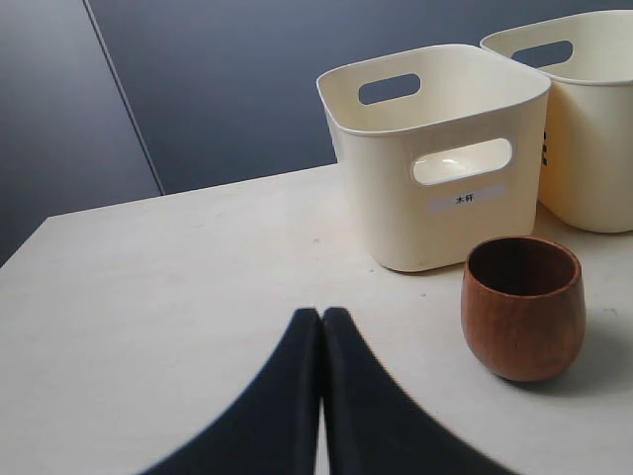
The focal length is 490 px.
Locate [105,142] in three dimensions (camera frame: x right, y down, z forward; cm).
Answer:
(-45.5, -16.0, 106.6)

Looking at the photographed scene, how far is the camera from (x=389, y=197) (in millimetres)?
429

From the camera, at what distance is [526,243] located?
0.36 m

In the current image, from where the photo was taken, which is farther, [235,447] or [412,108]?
[412,108]

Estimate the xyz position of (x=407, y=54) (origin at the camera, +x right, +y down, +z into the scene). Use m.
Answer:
(0.119, -0.205, 0.625)

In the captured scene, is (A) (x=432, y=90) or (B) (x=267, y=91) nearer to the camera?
(A) (x=432, y=90)

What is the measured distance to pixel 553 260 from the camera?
1.141 ft

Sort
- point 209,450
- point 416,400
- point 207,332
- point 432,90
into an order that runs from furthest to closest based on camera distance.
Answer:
1. point 432,90
2. point 207,332
3. point 416,400
4. point 209,450

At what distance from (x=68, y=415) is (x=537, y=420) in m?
0.35

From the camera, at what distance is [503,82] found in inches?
20.21

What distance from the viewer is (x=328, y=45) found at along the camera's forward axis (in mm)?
1000

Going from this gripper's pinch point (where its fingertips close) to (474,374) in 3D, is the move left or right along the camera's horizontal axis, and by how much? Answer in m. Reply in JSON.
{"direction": "right", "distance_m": 0.114}

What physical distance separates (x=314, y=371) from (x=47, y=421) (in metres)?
0.39

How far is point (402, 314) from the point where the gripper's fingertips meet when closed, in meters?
0.32

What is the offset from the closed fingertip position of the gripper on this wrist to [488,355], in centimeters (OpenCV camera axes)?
(11.5, 6.3, 21.1)

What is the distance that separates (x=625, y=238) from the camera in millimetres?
467

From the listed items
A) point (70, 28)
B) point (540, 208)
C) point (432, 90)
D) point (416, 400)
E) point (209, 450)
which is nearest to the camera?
point (209, 450)

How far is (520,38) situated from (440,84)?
0.11 meters

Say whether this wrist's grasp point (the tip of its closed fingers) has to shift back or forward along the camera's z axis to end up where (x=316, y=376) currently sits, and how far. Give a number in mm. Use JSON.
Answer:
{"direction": "back", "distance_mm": 28}

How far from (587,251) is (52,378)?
501mm

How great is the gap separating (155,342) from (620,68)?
2.033ft

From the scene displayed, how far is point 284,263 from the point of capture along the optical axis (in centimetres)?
53.2

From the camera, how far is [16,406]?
41.5 centimetres

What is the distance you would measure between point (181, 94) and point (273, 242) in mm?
602

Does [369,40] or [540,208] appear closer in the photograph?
[540,208]

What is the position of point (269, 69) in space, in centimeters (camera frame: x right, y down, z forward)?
(-9.5, -30.6, 102.4)

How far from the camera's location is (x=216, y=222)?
2.114 ft
